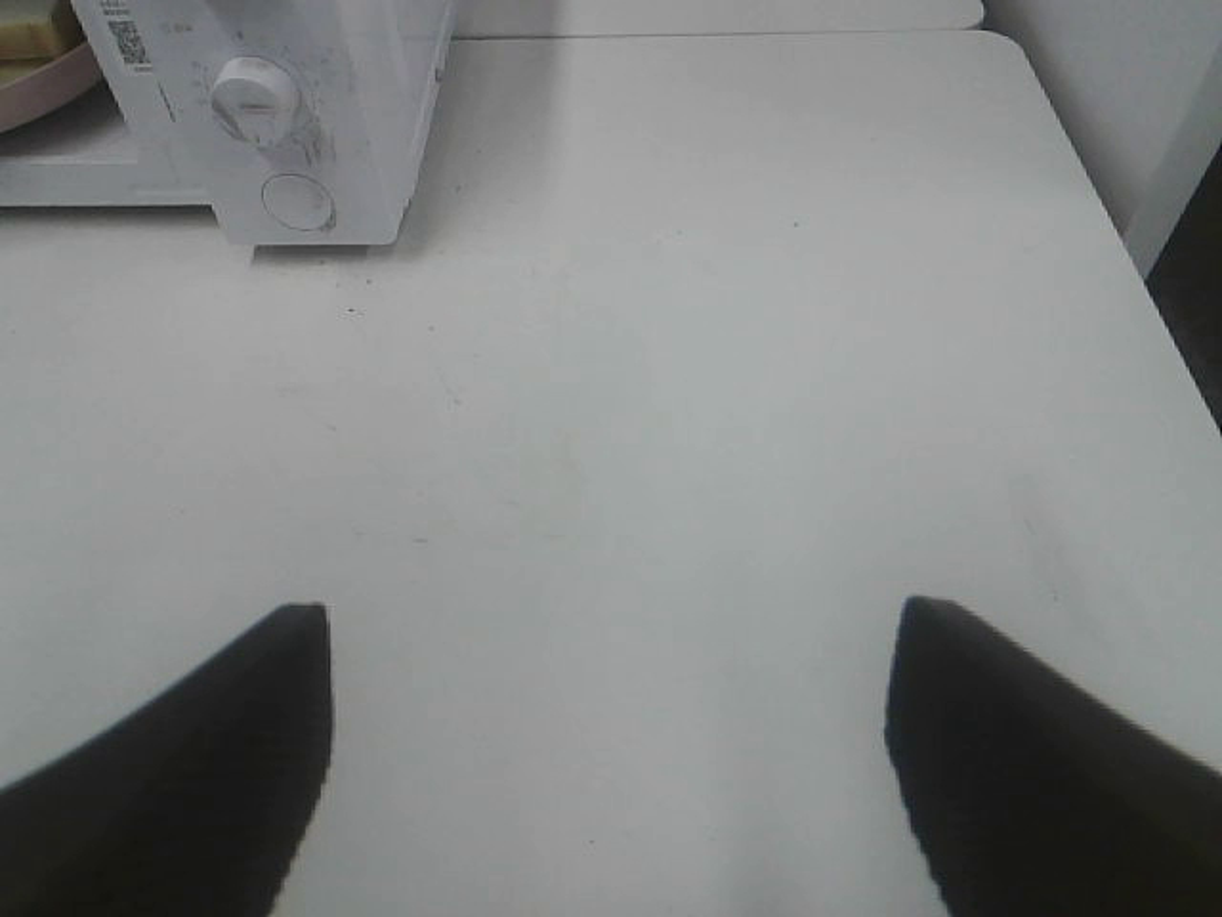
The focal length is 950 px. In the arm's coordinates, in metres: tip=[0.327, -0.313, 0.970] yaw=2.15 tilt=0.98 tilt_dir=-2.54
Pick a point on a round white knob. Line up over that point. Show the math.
Round white knob: at (256, 96)
Going straight down, the gripper lands: below the picture
Gap right in the picture ≈ -0.158 m
Gap up in the picture ≈ 0.328 m
Picture right, in the arm's axes = (cos(yaw), sin(yaw)) = (cos(2.15), sin(2.15)) = (-0.547, 0.837)
Picture up, in the arm's axes = (-sin(yaw), cos(yaw)) = (-0.837, -0.547)
Move = gap right × picture right + gap up × picture up = -0.158 × (-0.547, 0.837) + 0.328 × (-0.837, -0.547) = (-0.188, -0.312) m
Target = tip + move = (0.327, -0.313) + (-0.188, -0.312) = (0.139, -0.625) m
Length of the move = √((-0.188)² + (-0.312)²) = 0.364 m
Lined up before moving (within 0.02 m)? 0.364 ≥ 0.02, so no
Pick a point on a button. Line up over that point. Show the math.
Button: at (298, 201)
Going straight down, the gripper lands: below the picture
Gap right in the picture ≈ -0.161 m
Gap up in the picture ≈ 0.339 m
Picture right, in the arm's axes = (cos(yaw), sin(yaw)) = (cos(2.15), sin(2.15)) = (-0.547, 0.837)
Picture up, in the arm's axes = (-sin(yaw), cos(yaw)) = (-0.837, -0.547)
Move = gap right × picture right + gap up × picture up = -0.161 × (-0.547, 0.837) + 0.339 × (-0.837, -0.547) = (-0.196, -0.320) m
Target = tip + move = (0.327, -0.313) + (-0.196, -0.320) = (0.131, -0.633) m
Length of the move = √((-0.196)² + (-0.320)²) = 0.375 m
Lined up before moving (within 0.02 m)? 0.375 ≥ 0.02, so no
